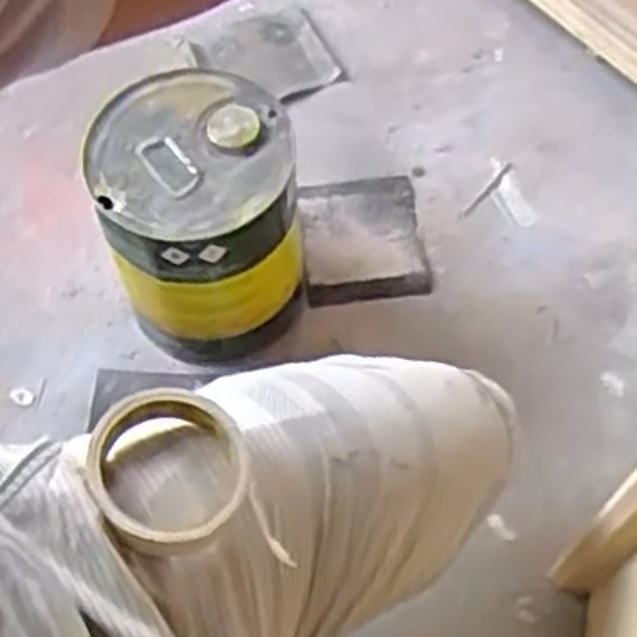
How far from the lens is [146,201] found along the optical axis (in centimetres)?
78.2

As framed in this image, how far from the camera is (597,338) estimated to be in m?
0.953

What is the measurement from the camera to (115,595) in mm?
517

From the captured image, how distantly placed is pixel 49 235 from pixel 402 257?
0.348 m

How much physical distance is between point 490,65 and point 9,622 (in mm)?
870

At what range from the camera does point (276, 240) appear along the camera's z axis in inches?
33.50

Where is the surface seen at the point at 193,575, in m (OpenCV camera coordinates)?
(-0.069, 0.142, 0.555)

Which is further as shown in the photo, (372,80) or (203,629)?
(372,80)

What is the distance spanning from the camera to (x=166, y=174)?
79.5 centimetres

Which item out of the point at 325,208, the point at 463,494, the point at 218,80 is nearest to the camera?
the point at 463,494

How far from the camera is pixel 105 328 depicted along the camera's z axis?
951 millimetres

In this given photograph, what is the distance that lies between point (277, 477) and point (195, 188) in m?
0.287

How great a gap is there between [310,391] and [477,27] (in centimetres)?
63.0

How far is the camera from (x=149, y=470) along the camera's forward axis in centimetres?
56.9

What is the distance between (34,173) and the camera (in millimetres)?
1050

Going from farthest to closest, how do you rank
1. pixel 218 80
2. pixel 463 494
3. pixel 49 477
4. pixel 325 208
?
pixel 325 208, pixel 218 80, pixel 463 494, pixel 49 477

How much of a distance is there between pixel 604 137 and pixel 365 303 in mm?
302

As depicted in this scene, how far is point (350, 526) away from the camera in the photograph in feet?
1.951

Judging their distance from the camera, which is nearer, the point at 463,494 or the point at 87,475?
the point at 87,475

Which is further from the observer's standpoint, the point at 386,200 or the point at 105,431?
the point at 386,200

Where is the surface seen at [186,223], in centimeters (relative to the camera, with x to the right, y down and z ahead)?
(-9.8, -6.9, 76.8)

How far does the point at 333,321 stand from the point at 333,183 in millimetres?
155

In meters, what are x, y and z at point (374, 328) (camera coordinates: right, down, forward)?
(0.052, 0.010, 0.960)
